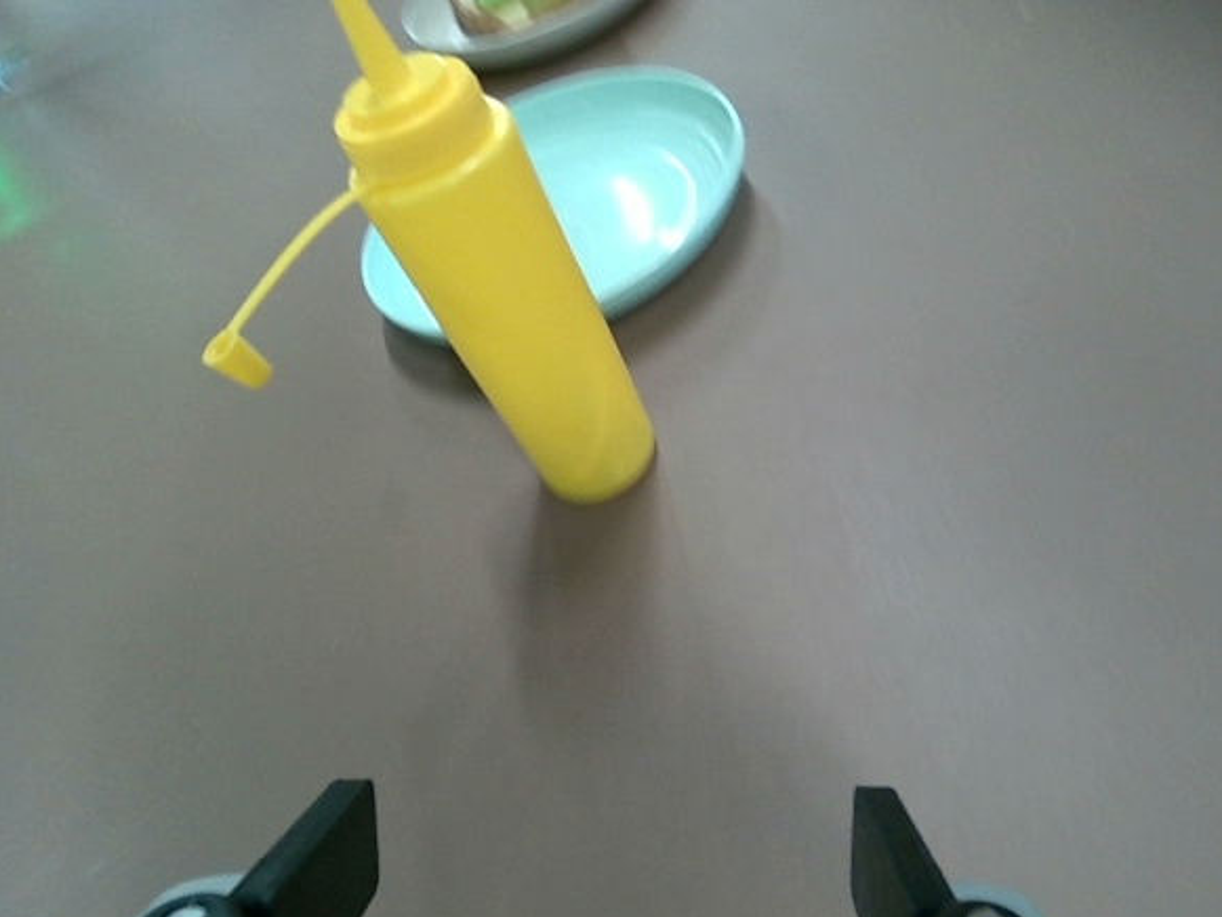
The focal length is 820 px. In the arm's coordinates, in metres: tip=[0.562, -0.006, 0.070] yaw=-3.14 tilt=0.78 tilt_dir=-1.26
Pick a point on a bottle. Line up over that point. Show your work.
Bottle: pixel (444, 179)
Going straight down, the gripper lands at: (711, 871)
Offset right in the picture ≈ -0.029 m
Offset up in the picture ≈ 0.139 m
Picture right, in the arm's axes = (cos(yaw), sin(yaw)) = (cos(-3.14), sin(-3.14)) = (-1.000, -0.002)
Picture up, in the arm's axes = (-sin(yaw), cos(yaw)) = (0.002, -1.000)
Move = offset right × picture right + offset up × picture up = -0.029 × (-1.000, -0.002) + 0.139 × (0.002, -1.000) = (0.029, -0.139) m
New position = tip + move = (0.562, -0.006) + (0.029, -0.139) = (0.591, -0.145) m
Length of the move = √(0.029² + (-0.139)²) = 0.142 m
Lined up before moving (within 0.02 m)? 0.142 ≥ 0.02, so no
